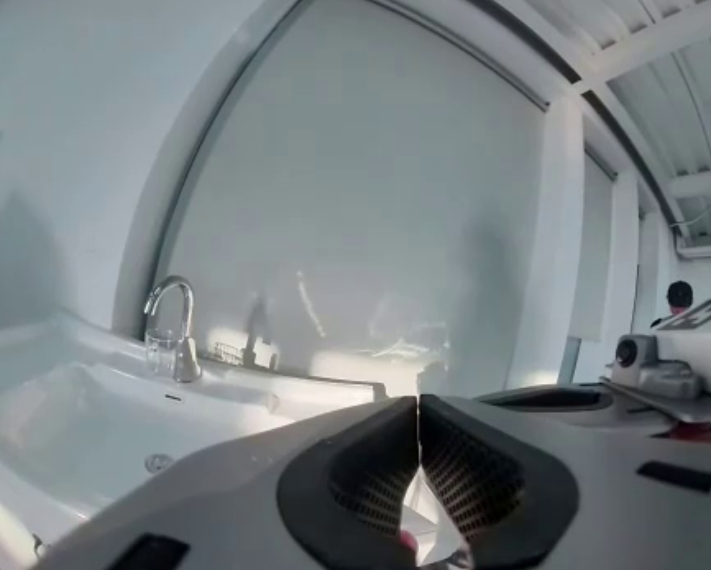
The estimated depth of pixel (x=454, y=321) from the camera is 93.9 centimeters.
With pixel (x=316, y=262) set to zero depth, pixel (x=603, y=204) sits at 40.9 centimeters.
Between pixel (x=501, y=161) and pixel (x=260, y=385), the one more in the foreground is pixel (x=260, y=385).
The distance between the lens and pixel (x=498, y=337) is 100.2 centimeters.
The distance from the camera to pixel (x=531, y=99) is 103.0 centimeters.
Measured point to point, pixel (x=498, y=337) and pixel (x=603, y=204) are 149.6 centimeters apart.
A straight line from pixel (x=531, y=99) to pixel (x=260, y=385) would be 192.3 centimeters long.
